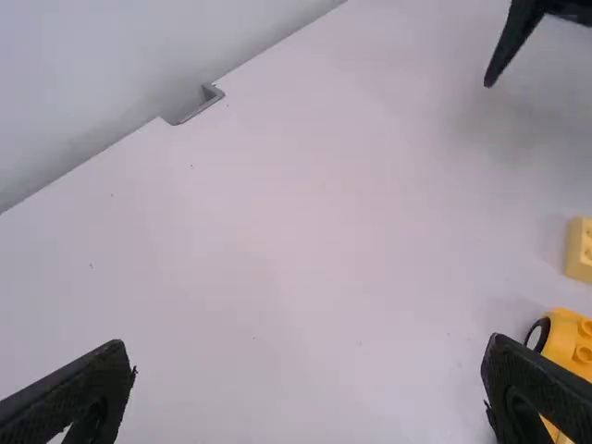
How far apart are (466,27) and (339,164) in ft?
0.867

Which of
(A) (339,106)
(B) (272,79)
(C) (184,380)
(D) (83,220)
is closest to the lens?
(C) (184,380)

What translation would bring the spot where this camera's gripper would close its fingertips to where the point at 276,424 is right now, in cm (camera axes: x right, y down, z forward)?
(-1.6, 7.6, 10.5)

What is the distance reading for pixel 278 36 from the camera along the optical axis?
1.499ft

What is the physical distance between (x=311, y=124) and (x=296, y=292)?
0.173 meters

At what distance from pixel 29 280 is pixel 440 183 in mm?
325

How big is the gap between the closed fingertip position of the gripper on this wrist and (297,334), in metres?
0.137

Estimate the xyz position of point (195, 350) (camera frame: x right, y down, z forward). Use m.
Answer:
(-0.068, 0.079, 0.227)

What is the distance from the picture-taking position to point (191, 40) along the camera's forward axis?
37.8 cm

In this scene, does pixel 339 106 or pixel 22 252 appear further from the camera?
pixel 339 106

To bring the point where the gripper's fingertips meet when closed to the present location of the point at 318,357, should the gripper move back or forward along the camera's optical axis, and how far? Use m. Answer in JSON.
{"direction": "forward", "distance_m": 0.124}

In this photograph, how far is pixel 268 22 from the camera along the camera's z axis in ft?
1.430

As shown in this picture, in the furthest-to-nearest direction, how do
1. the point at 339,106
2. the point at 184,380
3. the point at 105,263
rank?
the point at 339,106
the point at 105,263
the point at 184,380

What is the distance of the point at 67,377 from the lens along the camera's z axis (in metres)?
0.072

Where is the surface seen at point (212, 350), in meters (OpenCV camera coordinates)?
(-0.058, 0.078, 0.226)

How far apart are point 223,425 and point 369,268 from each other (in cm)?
13.2

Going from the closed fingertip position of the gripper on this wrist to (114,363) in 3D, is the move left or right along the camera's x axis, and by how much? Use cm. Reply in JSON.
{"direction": "left", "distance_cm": 4.7}

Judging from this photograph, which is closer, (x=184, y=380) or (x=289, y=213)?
(x=184, y=380)

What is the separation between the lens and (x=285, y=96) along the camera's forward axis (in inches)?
14.62

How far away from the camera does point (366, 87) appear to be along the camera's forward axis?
369 mm

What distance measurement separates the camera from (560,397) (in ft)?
0.218

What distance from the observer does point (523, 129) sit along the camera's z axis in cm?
31.5

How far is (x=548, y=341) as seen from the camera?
0.610ft

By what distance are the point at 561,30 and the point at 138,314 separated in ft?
1.675

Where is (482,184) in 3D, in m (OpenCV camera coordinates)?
(0.141, -0.032, 0.284)

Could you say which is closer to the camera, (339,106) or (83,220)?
(83,220)

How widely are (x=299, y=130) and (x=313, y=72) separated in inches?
3.78
